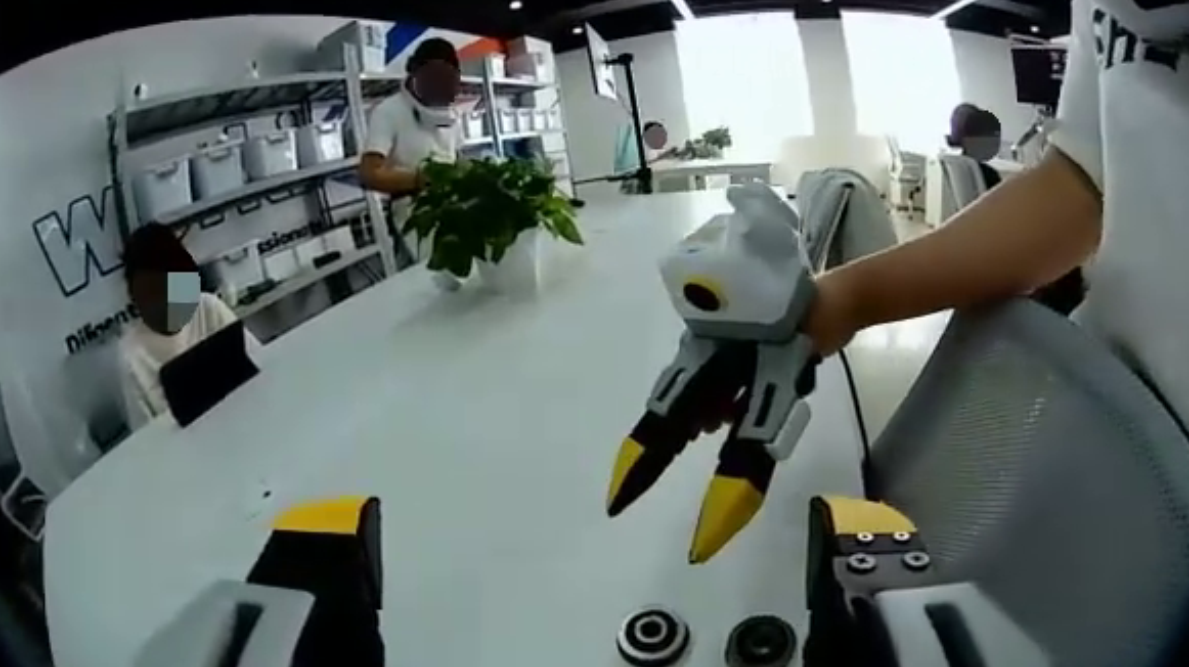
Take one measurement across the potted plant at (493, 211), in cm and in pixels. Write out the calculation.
True span ≈ 26.3 cm
Endpoints: (493, 160), (493, 287)
Span in the image = 287 − 160 = 127 px
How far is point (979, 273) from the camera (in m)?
0.218
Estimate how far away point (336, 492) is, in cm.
36.1
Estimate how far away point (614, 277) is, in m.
0.880
